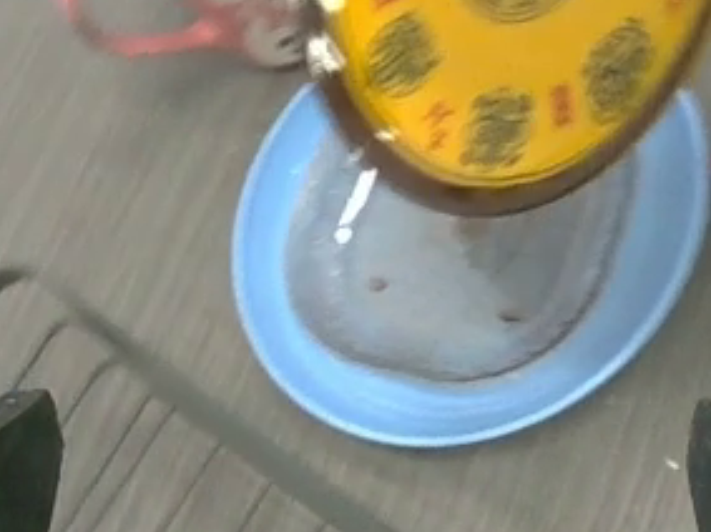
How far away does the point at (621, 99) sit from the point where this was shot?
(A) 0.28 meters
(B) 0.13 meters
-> (A) 0.28 meters
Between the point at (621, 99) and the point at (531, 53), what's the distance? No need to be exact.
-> 0.03 meters.
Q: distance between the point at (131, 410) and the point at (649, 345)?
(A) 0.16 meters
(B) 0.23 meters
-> (B) 0.23 meters
